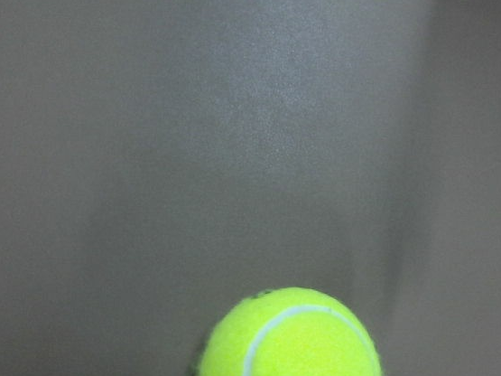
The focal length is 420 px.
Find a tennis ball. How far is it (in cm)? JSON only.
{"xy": [290, 361], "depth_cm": 14.0}
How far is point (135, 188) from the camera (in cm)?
19.1
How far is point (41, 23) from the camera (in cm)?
18.8
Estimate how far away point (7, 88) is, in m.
0.183
